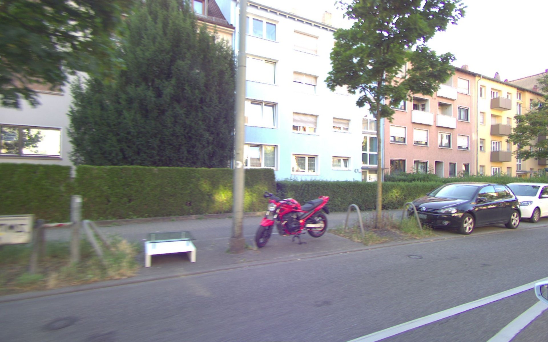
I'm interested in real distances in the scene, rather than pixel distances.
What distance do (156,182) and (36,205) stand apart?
3091 mm

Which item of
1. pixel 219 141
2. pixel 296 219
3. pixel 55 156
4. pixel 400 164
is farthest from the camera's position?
pixel 400 164

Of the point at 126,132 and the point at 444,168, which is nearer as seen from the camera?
the point at 126,132

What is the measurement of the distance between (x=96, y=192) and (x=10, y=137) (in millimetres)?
8629

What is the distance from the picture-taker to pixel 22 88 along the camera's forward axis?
14.7ft

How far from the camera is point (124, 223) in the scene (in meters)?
8.28

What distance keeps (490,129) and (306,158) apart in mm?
23604

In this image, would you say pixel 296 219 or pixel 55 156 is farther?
pixel 55 156

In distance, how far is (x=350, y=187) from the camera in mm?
12441

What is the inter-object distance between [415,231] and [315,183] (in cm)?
447

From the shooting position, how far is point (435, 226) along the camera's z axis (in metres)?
8.93

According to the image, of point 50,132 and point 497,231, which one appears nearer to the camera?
point 497,231

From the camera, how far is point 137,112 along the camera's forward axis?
10110mm

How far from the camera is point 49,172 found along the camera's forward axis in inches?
312

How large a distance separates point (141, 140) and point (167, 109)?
1.40 metres

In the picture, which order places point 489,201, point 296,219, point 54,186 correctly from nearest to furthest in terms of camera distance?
point 296,219
point 54,186
point 489,201

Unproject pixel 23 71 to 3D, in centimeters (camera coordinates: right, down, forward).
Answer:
(-369, -143, 411)

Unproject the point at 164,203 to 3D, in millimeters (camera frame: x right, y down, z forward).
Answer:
(-3668, 963, 9241)

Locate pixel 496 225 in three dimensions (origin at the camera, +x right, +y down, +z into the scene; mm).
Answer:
(7416, 1694, 9440)

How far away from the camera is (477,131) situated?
2991 centimetres

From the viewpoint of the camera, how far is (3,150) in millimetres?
12837

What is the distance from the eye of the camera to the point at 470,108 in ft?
96.9

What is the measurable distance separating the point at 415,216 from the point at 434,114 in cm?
2220
